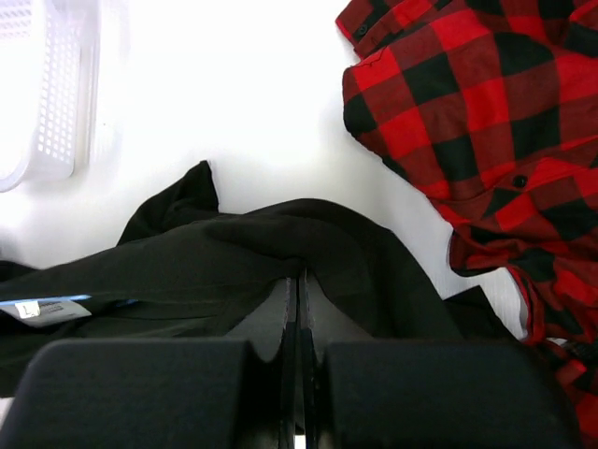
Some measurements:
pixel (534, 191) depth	34.6 cm
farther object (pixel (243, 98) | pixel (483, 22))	Pixel (243, 98)
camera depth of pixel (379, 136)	34.6 cm
